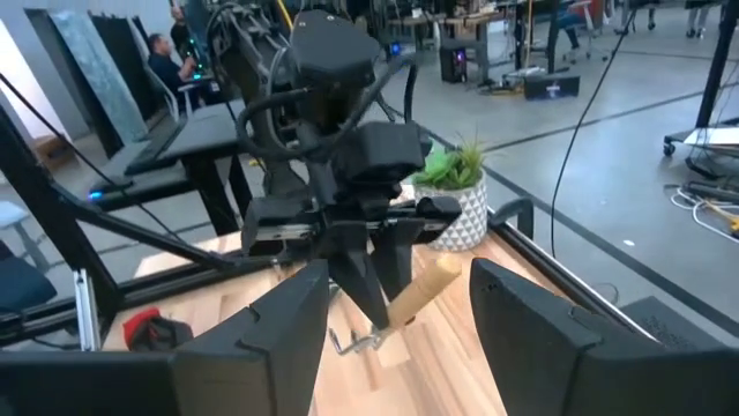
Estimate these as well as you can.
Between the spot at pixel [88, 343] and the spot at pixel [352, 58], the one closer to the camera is the spot at pixel [352, 58].
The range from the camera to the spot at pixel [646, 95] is 3646 millimetres.
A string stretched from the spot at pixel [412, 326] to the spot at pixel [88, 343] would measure 534 millimetres.
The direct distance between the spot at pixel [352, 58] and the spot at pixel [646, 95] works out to 4485 millimetres.
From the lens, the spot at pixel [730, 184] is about 2080 millimetres away.
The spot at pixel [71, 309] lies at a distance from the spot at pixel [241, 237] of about 670 millimetres.
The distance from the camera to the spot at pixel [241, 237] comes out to 267 millimetres.
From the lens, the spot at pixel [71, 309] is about 707 millimetres away.
